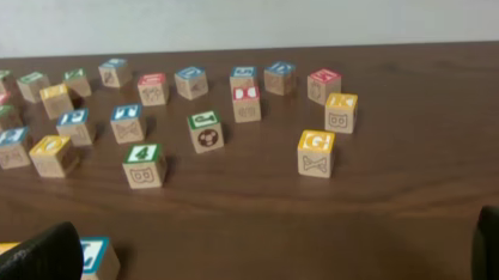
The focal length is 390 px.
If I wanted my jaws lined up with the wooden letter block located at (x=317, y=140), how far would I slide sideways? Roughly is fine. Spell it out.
right four centimetres

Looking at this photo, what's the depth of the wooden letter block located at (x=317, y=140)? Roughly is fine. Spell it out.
thirty-five centimetres

